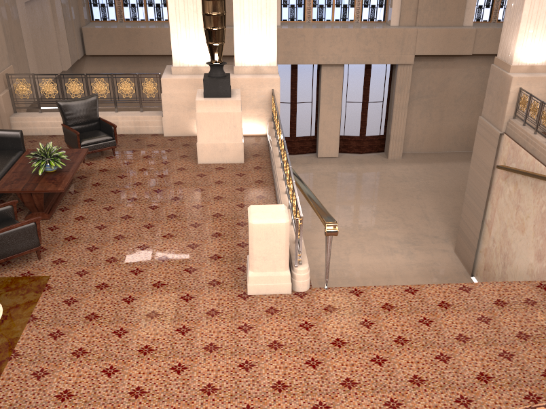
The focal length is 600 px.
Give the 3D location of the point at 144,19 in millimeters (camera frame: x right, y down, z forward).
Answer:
(-3479, -4974, 17012)

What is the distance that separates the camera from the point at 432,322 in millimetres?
5517

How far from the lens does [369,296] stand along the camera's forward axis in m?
5.92

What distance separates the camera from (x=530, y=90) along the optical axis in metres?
10.5

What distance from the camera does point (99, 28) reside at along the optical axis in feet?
53.0

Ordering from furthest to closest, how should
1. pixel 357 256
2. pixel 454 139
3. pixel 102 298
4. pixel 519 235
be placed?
pixel 454 139
pixel 357 256
pixel 519 235
pixel 102 298

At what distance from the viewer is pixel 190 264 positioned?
21.3ft

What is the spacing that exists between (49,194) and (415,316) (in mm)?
5060

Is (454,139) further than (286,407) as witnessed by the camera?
Yes

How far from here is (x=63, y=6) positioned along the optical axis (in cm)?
1492

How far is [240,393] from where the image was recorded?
183 inches

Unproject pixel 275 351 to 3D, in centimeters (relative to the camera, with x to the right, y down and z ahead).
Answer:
(2, 128, 512)

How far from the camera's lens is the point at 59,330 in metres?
5.40

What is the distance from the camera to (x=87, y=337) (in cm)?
531

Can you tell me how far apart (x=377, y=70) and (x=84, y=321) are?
45.0ft

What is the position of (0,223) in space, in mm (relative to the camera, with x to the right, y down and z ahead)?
(-2975, 215, 6621)

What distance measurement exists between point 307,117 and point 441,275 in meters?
7.52

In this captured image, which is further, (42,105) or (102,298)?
(42,105)

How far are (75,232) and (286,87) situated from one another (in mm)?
11257

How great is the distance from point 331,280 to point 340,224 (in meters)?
2.53

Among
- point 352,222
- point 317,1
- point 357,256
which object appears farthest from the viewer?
point 317,1

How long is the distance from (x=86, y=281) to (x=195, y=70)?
16.8 feet

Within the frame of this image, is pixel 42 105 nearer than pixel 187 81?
No
